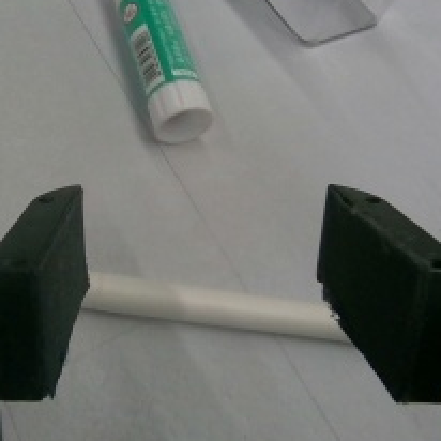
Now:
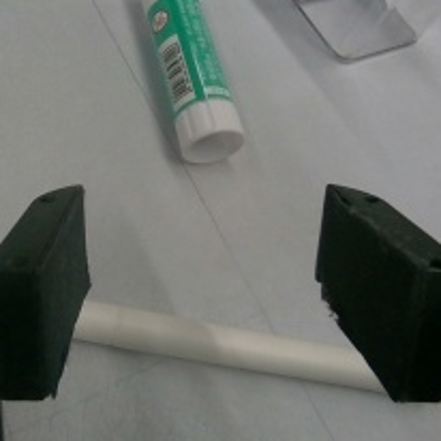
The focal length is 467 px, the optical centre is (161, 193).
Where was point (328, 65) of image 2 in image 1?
[293, 49]
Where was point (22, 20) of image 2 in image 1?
[1, 18]
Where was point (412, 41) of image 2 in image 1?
[372, 24]
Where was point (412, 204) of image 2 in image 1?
[376, 173]
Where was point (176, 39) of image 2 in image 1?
[146, 28]
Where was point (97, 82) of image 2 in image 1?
[74, 72]
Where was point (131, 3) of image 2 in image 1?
out of view
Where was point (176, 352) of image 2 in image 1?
[156, 312]
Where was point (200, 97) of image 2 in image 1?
[169, 79]
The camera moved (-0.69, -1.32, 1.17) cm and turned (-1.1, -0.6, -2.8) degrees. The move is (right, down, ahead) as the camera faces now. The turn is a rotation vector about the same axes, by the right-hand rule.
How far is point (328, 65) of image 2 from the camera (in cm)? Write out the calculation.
Match in image 1: (293, 49)
Lens distortion: small
Without the rotation = (293, 49) rotated by (1.1, 0.6, 2.8) degrees = (306, 45)
Shift in x = 306 - 328 = -22 px
Pixels from centre = 306 - 161 = 145 px
Depth = (focal length × move right - pixels from centre × move ahead) / shift = (467 × (-0.69) - 145 × 1.17) / (-22) = (-322.23 - 169.65) / (-22) = -491.88 / (-22) = 22.4 cm
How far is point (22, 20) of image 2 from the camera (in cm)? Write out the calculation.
Match in image 1: (1, 18)
Lens distortion: small
Without the rotation = (1, 18) rotated by (1.1, 0.6, 2.8) degrees = (14, 1)
Shift in y = 1 - 20 = -19 px
Pixels from centre = 1 - 193 = -192 px
Depth = (focal length × move down - pixels from centre × move ahead) / shift = (467 × (-1.32) - (-192) × 1.17) / (-19) = (-616.44 - (-224.64)) / (-19) = -391.8 / (-19) = 20.6 cm
